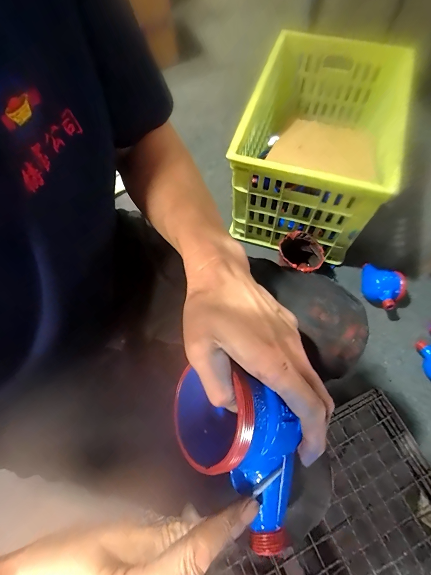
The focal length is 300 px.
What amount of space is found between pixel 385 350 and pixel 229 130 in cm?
89.9

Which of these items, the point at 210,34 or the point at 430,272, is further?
the point at 210,34

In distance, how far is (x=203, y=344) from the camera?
0.649ft

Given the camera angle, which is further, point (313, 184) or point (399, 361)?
point (399, 361)

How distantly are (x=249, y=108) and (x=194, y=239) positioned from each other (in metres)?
0.601

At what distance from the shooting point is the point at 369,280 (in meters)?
0.759

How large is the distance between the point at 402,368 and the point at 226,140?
952 mm

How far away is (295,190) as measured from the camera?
67.4cm

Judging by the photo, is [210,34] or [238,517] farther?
[210,34]

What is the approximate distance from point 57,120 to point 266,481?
0.916 feet

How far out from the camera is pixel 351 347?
0.292m

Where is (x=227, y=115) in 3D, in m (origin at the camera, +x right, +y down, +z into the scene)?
(0.044, -0.634, 1.088)

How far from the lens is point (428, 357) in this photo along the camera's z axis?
0.686 metres

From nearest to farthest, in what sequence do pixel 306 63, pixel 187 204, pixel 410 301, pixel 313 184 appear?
pixel 187 204 → pixel 313 184 → pixel 410 301 → pixel 306 63

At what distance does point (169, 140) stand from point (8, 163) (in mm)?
185

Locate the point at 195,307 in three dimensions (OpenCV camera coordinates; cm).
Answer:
(-1.5, 1.5, 22.2)

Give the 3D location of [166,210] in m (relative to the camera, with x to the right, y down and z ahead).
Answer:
(-0.046, -0.071, 0.273)

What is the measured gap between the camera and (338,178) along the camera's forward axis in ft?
1.944

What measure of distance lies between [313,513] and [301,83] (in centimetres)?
105.2

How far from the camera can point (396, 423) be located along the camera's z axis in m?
0.551

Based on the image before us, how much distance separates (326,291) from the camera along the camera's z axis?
31.0cm

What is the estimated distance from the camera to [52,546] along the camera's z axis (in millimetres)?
179

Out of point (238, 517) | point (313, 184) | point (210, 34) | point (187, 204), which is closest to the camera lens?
point (238, 517)
